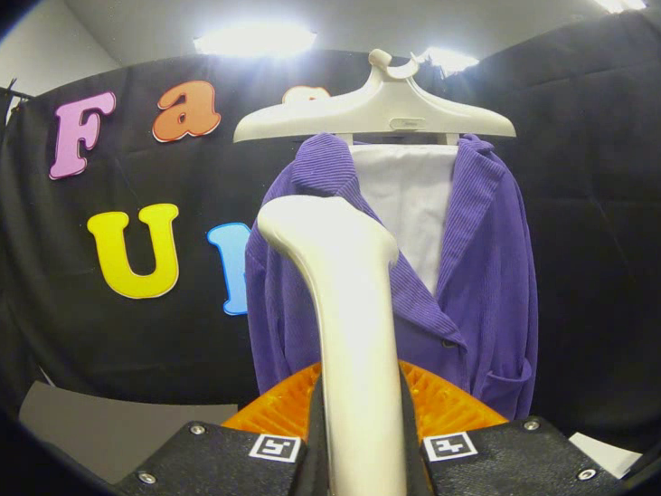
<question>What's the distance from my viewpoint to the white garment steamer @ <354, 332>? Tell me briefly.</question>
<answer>The range from the camera to the white garment steamer @ <354, 332> is 0.112 metres.</answer>
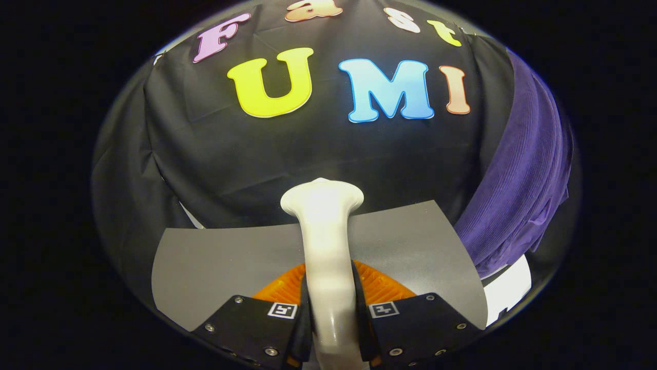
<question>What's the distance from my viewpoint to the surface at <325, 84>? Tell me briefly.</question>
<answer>The range from the camera to the surface at <325, 84> is 0.457 metres.</answer>
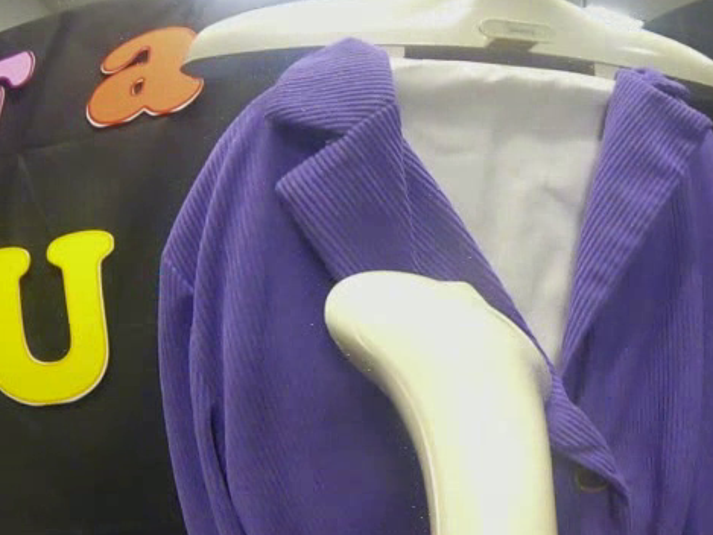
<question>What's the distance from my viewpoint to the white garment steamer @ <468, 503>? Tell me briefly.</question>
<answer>The range from the camera to the white garment steamer @ <468, 503> is 0.095 metres.</answer>
